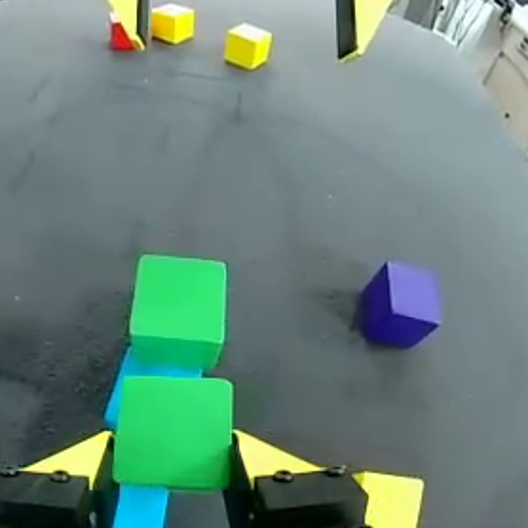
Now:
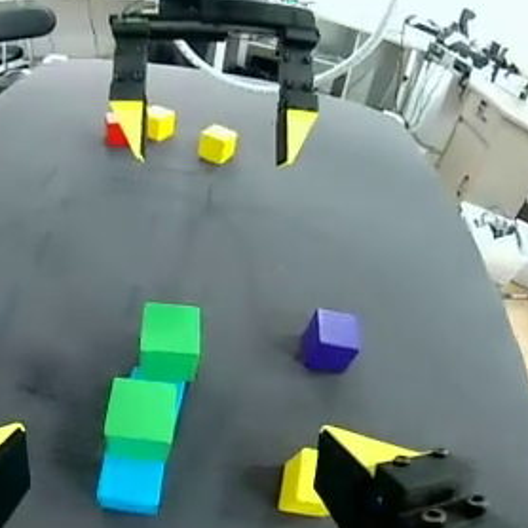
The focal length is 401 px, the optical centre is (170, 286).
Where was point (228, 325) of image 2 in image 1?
[264, 275]
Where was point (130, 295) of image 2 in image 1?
[130, 233]
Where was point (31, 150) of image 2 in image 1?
[20, 61]
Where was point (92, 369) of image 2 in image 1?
[78, 339]
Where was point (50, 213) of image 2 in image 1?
[36, 131]
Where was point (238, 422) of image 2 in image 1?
[273, 415]
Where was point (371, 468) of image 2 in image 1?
on the gripper
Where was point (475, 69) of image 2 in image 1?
[518, 5]
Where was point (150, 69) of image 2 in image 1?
out of view
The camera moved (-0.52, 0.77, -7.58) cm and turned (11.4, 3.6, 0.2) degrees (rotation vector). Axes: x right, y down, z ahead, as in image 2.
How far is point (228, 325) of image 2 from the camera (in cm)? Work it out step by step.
Same point in image 1: (264, 275)
Lens distortion: small
Without the rotation = (264, 275) rotated by (-11.4, -3.6, -0.2) degrees = (239, 355)
Disparity in y = 355 - 325 = 30 px
Pixels from centre = 355 - 286 = 69 px
Depth = (focal length * move down - pixels from centre * move ahead) / disparity = (401 * 0.77 - 69 * (-7.58)) / 30 = (308.77 - (-523.02)) / 30 = 831.79 / 30 = 27.7 cm
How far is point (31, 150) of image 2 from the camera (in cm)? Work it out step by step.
Same point in image 1: (20, 61)
Lens distortion: too large to triangulate
Estimated depth ≈ 42.8 cm
